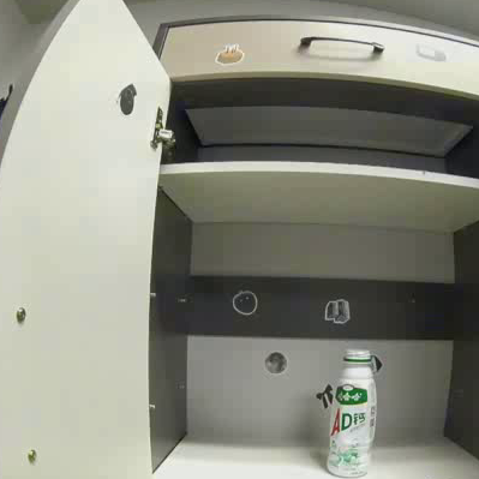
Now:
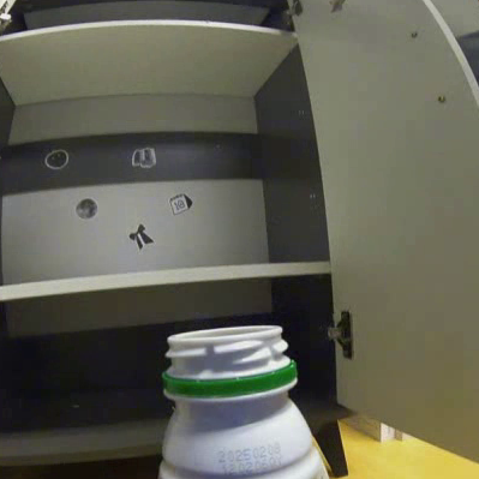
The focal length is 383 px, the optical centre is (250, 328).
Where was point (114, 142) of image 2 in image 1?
[305, 288]
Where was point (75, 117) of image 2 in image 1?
[261, 250]
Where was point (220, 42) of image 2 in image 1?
[432, 194]
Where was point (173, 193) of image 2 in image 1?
[364, 354]
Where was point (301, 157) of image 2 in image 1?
out of view
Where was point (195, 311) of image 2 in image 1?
hidden
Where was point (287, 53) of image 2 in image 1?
out of view
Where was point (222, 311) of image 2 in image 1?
hidden
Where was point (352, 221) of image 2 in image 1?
out of view
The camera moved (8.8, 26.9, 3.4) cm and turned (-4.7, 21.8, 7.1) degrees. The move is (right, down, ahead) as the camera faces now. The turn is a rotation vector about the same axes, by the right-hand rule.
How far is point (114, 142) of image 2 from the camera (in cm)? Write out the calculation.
In image 1: (305, 288)
Lens distortion: too large to triangulate
Estimated depth ≈ 61.7 cm
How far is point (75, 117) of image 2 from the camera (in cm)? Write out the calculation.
In image 1: (261, 250)
Lens distortion: too large to triangulate
Estimated depth ≈ 58.5 cm
